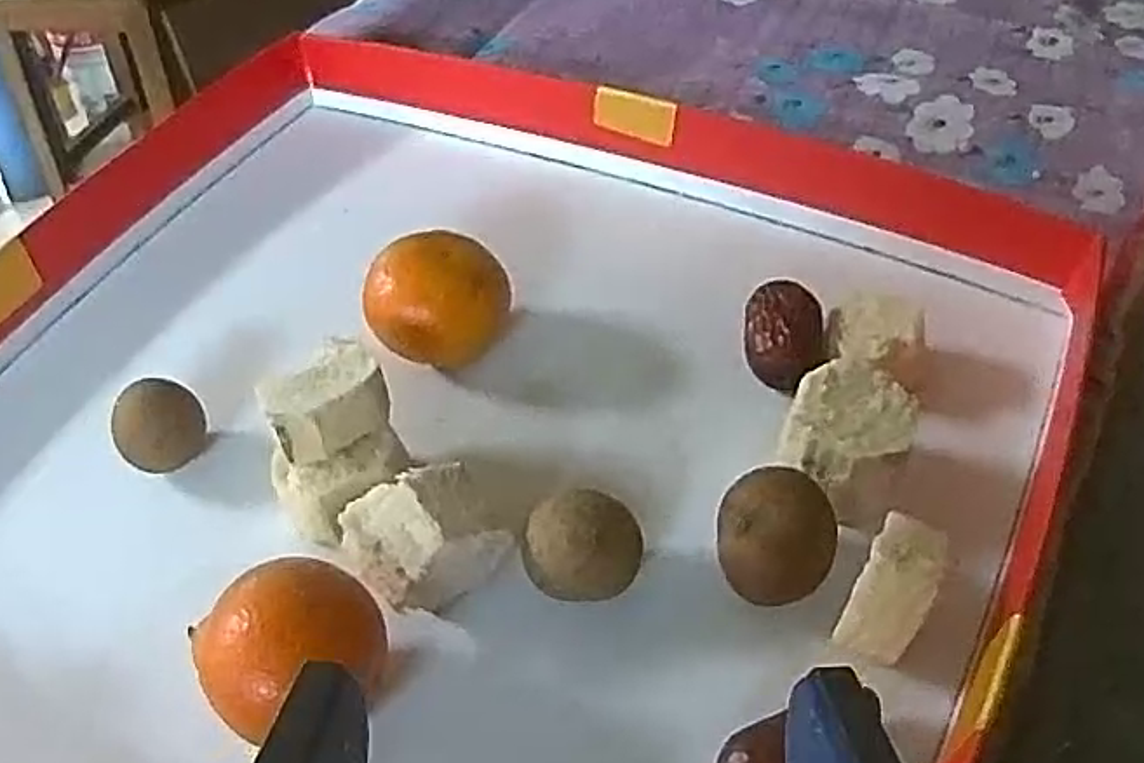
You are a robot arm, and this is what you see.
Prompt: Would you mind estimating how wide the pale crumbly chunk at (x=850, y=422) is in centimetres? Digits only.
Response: 2.4

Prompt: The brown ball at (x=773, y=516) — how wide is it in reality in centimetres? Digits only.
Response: 2.2

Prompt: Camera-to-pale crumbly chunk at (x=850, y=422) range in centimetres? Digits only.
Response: 20.3

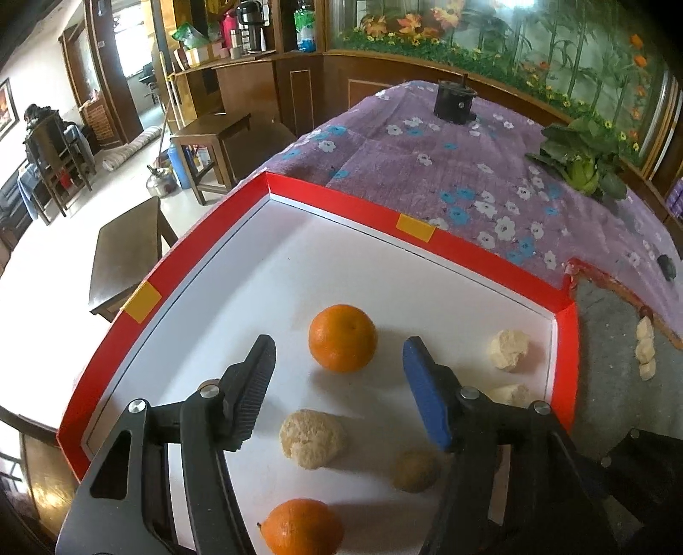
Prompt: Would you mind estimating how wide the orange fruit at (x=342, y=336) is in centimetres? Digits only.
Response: 3.2

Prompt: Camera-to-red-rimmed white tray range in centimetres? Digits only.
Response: 17.9

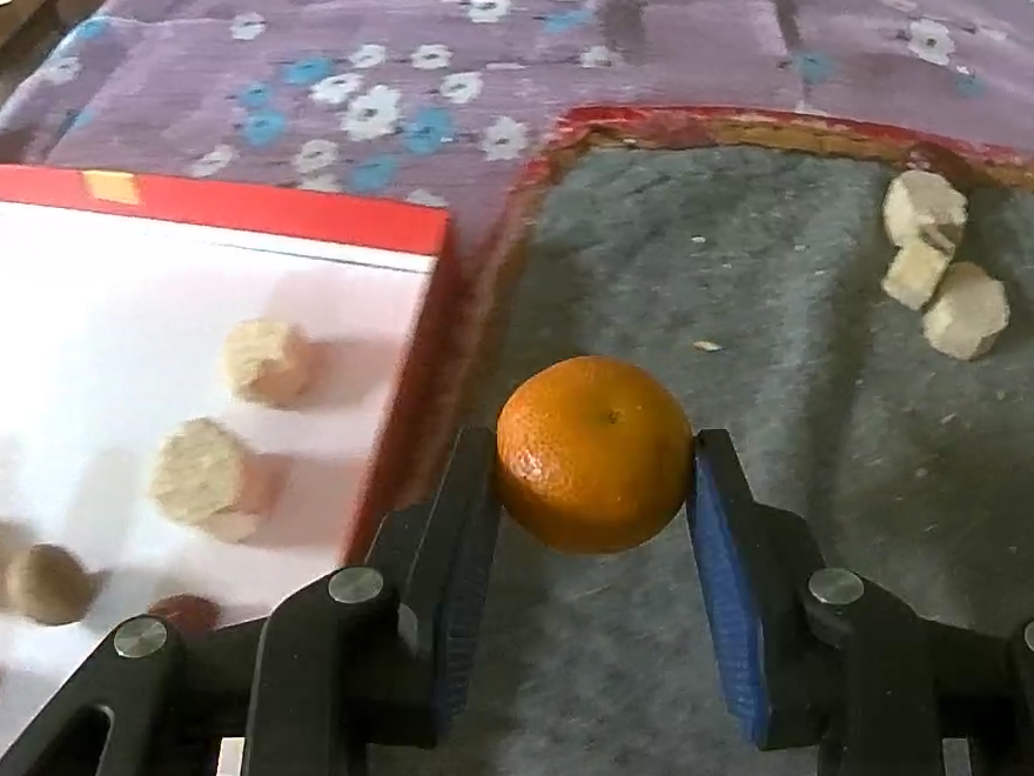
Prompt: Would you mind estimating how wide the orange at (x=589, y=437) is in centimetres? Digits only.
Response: 3.0

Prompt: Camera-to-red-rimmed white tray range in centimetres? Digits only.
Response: 20.0

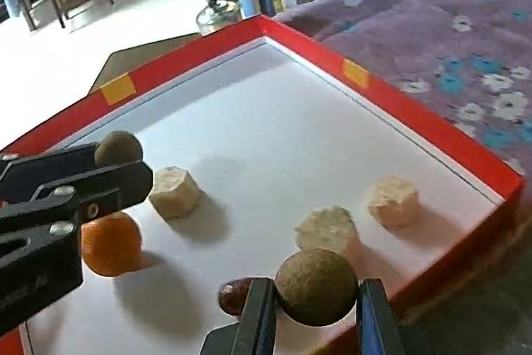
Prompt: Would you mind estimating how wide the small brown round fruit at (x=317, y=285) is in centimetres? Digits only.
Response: 2.2

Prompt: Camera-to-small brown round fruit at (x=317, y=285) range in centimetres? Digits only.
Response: 11.4

